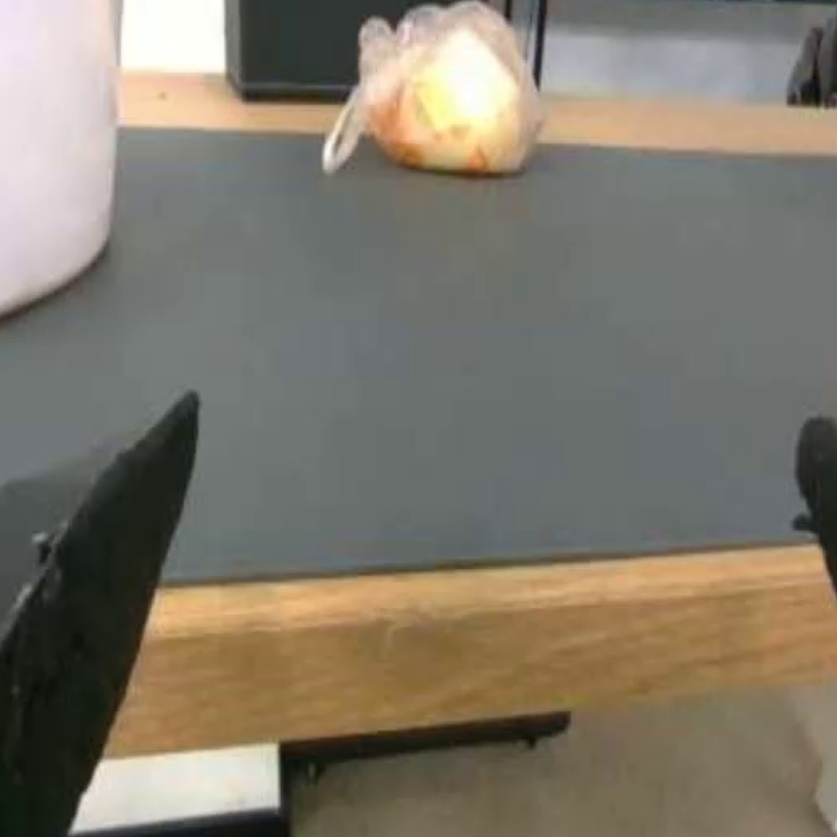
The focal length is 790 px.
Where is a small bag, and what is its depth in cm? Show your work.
Position in the image: (444, 95)
Edges: (357, 87), (534, 87)
Apparent size = 534 - 357 = 177 px
Physical size: about 10.1 cm
Depth = focal length * physical size / apparent size = 790 * 10.1 / 177 = 45.1 cm
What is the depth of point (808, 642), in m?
0.197
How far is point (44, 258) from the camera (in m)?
0.258
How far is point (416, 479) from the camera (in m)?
0.208
